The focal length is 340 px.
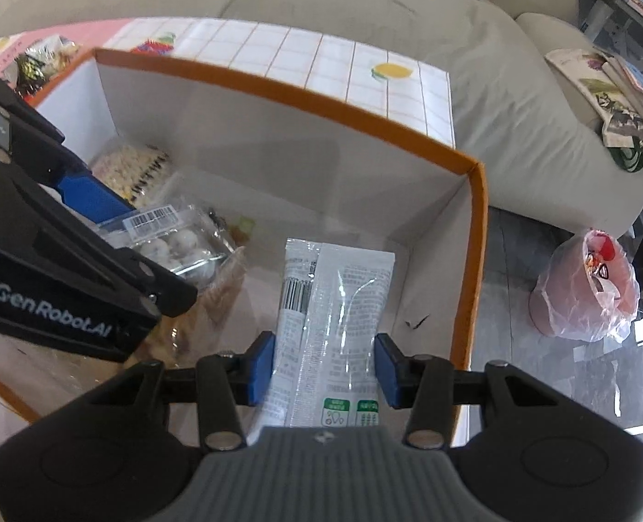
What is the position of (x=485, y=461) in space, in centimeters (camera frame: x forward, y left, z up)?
(4.7, -2.8, -3.5)

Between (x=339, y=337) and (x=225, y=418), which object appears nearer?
(x=225, y=418)

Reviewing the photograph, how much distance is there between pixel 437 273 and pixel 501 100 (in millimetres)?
474

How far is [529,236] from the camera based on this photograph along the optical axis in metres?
0.828

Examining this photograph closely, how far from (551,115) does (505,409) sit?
654 millimetres

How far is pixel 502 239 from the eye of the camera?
0.807 meters

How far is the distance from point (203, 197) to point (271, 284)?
0.091 metres

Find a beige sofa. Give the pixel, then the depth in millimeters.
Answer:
[377, 18], 463 millimeters

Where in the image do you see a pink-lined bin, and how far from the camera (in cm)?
[584, 289], 53.5 cm

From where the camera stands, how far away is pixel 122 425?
5.4cm

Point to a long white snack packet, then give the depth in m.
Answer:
(331, 312), 0.151 m

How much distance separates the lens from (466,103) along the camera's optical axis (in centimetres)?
49.9

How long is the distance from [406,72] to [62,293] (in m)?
0.466

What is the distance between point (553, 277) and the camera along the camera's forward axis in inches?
24.69

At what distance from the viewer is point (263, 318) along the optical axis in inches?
9.14

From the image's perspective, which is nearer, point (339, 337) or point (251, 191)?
point (339, 337)

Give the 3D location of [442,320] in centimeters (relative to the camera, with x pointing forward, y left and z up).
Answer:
(16.5, -6.1, -3.0)

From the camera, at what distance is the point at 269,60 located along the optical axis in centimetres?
36.5

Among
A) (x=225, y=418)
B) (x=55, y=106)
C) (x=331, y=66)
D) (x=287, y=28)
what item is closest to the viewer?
(x=225, y=418)

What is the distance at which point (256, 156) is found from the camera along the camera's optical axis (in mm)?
237
